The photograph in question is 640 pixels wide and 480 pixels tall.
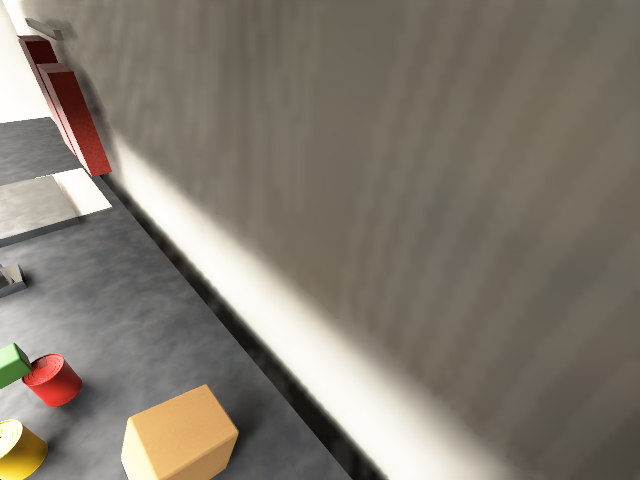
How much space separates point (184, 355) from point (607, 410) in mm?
761

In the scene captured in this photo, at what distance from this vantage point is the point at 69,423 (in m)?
0.612

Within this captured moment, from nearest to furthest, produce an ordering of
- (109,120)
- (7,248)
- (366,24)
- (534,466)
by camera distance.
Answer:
(366,24), (534,466), (7,248), (109,120)

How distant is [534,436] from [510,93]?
349mm

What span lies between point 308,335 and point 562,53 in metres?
0.581

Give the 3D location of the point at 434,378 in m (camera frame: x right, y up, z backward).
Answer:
(0.154, -0.186, -0.410)

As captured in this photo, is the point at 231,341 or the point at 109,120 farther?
the point at 109,120

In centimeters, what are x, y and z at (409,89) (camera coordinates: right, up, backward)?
(8.2, 13.8, -28.0)

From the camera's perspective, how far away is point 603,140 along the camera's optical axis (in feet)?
0.655

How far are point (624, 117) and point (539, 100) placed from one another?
0.048m

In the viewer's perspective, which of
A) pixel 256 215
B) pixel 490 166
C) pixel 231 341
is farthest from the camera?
pixel 231 341

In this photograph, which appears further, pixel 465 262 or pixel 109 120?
pixel 109 120

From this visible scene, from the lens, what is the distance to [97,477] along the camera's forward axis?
546 mm

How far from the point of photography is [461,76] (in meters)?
0.245

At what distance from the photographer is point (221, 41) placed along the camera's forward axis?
460 millimetres

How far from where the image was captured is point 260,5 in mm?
373

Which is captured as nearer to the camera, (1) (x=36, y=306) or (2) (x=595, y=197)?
(2) (x=595, y=197)

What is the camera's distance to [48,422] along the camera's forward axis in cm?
61.2

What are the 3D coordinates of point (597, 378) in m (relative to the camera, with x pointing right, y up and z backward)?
(0.236, -0.118, -0.260)

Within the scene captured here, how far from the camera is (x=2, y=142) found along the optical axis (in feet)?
5.530

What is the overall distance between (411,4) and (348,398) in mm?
639

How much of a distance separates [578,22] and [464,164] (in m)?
0.111

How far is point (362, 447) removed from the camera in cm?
67.0
